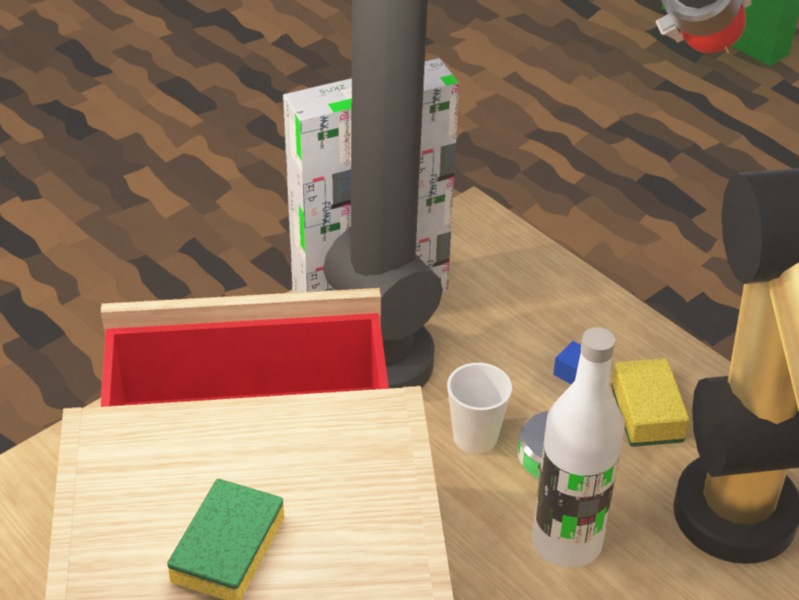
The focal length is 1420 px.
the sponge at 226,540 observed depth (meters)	1.12
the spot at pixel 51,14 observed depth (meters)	3.68
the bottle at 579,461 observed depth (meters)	1.38
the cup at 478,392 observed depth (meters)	1.62
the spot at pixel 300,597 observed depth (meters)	1.11
